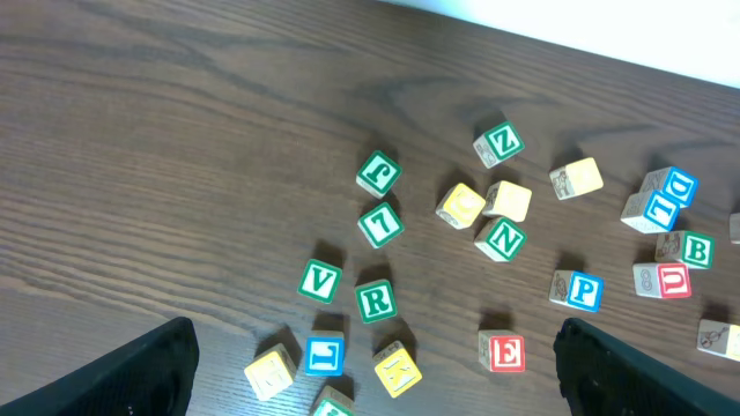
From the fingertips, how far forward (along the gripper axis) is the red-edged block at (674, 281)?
approximately 20.6cm

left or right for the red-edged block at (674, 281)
right

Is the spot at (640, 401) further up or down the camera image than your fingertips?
down

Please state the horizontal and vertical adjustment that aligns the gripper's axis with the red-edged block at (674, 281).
27.7cm to the right, 13.8cm down

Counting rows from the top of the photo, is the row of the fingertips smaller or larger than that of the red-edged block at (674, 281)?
larger

